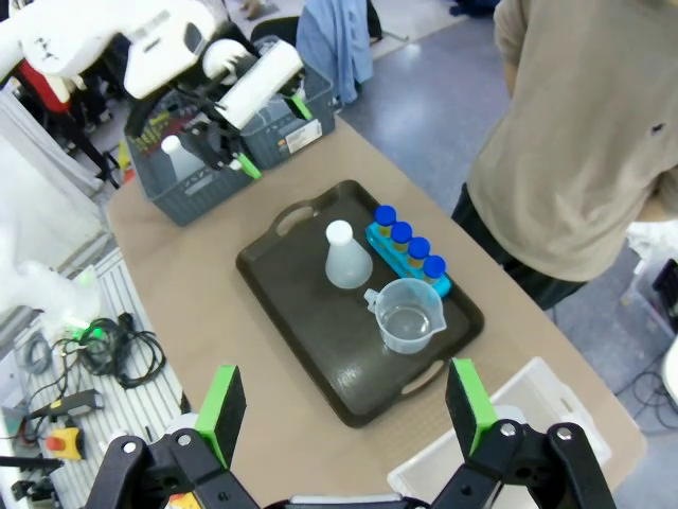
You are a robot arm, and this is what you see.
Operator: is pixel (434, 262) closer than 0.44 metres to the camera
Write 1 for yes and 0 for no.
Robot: 0
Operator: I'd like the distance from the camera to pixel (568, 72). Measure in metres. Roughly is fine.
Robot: 0.41 metres
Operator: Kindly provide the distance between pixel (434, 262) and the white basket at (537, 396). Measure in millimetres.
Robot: 280 millimetres
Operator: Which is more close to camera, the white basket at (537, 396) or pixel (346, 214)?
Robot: The white basket at (537, 396)
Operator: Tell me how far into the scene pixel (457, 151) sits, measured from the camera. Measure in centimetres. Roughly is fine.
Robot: 190 centimetres
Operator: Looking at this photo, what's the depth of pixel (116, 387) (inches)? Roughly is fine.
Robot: 32 inches
